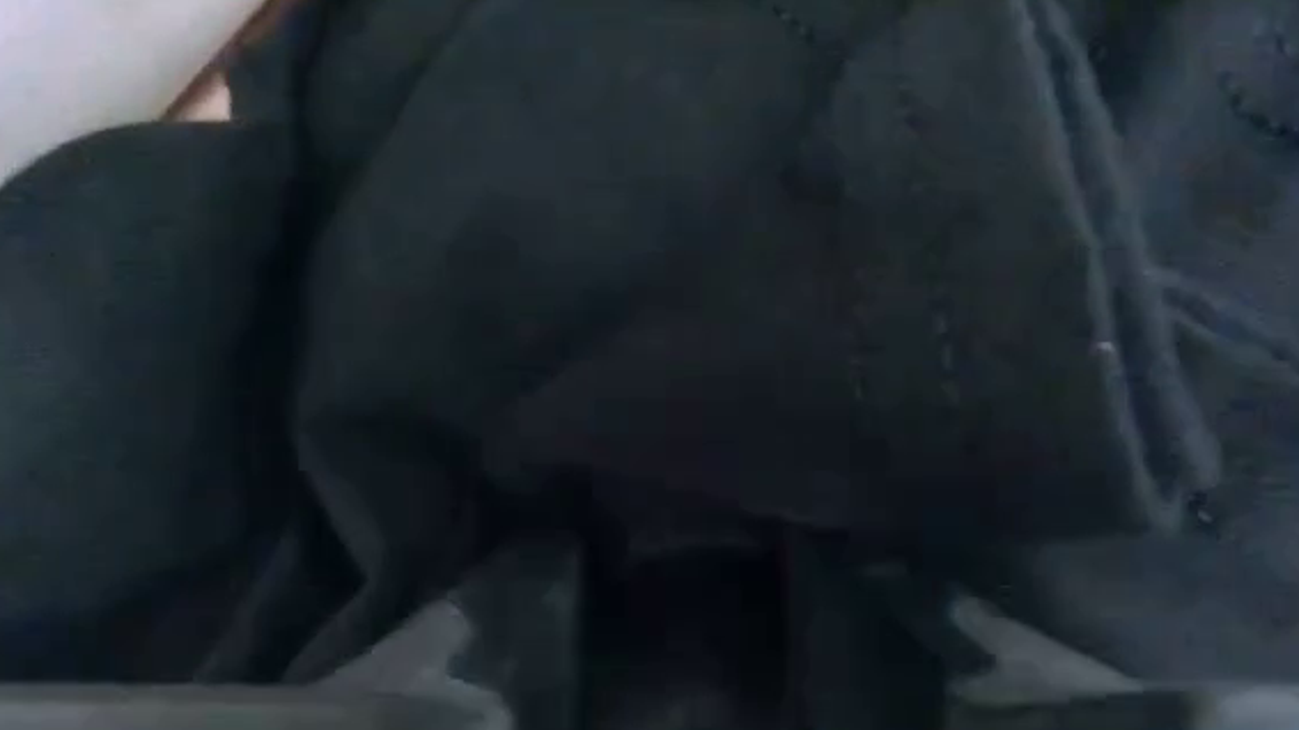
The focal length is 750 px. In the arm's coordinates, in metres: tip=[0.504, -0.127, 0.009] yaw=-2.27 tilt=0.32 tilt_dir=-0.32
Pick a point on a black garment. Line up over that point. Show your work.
Black garment: pixel (763, 290)
Where the gripper would land: (667, 535)
Gap right in the image: about 0.011 m
Gap up in the image: about 0.034 m
Image right, in the arm's axes = (cos(yaw), sin(yaw)) = (cos(-2.27), sin(-2.27)) = (-0.644, -0.765)
Image up, in the arm's axes = (-sin(yaw), cos(yaw)) = (0.765, -0.644)
Move = gap right * image right + gap up * image up = 0.011 * (-0.644, -0.765) + 0.034 * (0.765, -0.644) = (0.019, -0.030) m
Goal = tip + move = (0.504, -0.127) + (0.019, -0.030) = (0.523, -0.157) m
Distance to move = sqrt(0.019^2 + (-0.030)^2) = 0.036 m
Lined up before moving (within 0.02 m)? 0.036 >= 0.02, so no
